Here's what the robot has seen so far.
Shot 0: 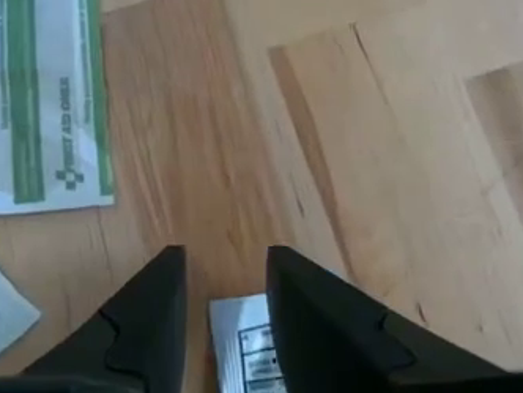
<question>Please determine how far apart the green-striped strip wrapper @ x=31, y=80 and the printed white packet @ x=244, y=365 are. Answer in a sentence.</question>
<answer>It comes to 8.6 centimeters.</answer>
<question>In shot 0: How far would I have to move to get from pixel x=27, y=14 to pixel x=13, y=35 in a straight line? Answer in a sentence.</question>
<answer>It comes to 0.6 centimeters.</answer>
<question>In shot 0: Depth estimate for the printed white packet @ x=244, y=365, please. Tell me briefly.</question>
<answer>12.2 centimeters from the camera.</answer>
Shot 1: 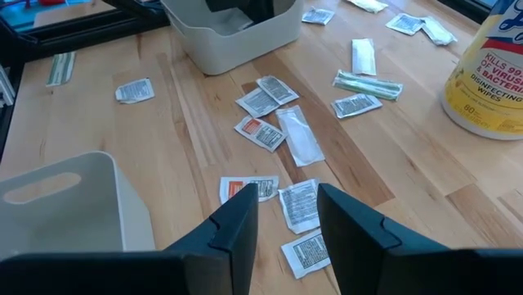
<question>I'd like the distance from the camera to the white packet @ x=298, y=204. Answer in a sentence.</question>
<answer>It's roughly 27.0 centimeters from the lens.</answer>
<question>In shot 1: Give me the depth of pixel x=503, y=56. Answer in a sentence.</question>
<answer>The camera is 24.3 centimeters from pixel x=503, y=56.</answer>
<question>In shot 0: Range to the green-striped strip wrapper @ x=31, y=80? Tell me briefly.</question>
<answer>11.8 centimeters or so.</answer>
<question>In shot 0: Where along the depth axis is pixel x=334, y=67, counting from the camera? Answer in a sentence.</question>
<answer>The depth is 13.6 centimeters.</answer>
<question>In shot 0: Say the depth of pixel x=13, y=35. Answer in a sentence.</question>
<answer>I'd estimate 11.8 centimeters.</answer>
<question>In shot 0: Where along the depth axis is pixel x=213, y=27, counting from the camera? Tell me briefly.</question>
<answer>Close to 13.0 centimeters.</answer>
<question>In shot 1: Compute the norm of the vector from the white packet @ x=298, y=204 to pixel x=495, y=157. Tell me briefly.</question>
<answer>Roughly 22.6 centimeters.</answer>
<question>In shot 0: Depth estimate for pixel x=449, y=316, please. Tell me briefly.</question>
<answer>Roughly 13.4 centimeters from the viewpoint.</answer>
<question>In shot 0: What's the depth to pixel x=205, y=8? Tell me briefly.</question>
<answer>Around 13.1 centimeters.</answer>
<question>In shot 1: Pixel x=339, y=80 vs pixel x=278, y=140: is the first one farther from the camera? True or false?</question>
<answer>True.</answer>
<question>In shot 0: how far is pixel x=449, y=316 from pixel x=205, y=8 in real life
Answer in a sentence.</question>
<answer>I get 9.9 centimeters.</answer>
